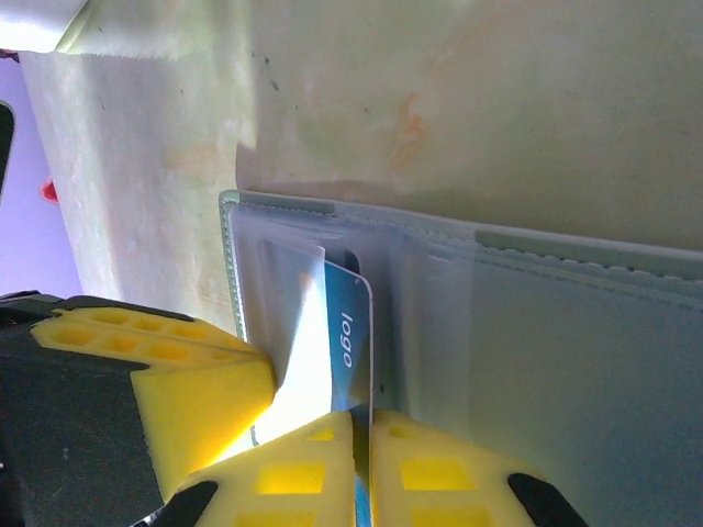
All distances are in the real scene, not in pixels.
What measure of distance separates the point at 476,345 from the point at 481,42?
0.055m

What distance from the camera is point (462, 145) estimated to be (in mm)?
77

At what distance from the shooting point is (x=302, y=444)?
0.075 m

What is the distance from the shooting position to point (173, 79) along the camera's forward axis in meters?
0.166

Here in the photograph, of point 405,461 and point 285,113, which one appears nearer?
point 405,461

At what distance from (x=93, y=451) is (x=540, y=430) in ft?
0.324

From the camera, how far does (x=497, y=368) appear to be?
8.1cm

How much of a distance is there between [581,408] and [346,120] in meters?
0.075

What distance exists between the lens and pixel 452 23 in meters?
0.073

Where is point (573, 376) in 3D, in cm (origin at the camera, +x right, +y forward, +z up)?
(3.6, 7.0, -1.8)

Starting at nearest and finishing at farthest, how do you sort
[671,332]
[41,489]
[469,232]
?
[671,332], [469,232], [41,489]

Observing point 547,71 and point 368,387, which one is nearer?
point 547,71

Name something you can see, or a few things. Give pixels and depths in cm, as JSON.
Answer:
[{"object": "blue card", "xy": [354, 331], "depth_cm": 9.6}]

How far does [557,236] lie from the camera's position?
0.067m

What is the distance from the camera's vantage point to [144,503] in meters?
0.103

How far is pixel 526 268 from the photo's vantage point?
0.240 feet

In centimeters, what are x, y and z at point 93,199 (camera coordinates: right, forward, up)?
(-20.5, 33.3, 5.1)

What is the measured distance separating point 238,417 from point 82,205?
34.4cm
